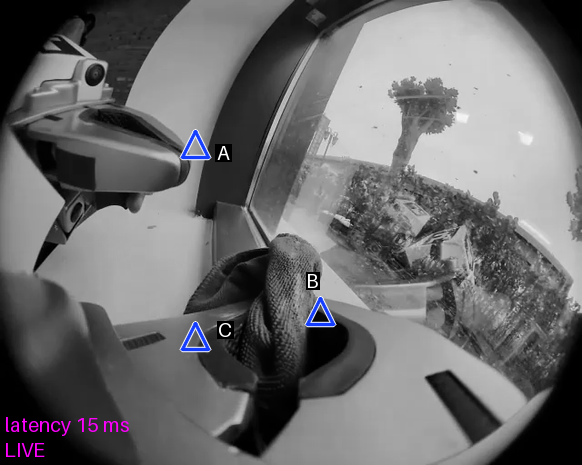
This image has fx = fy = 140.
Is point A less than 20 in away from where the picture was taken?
yep

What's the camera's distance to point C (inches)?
1.8 in

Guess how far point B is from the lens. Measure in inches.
3.0 in

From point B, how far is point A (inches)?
15.3 in

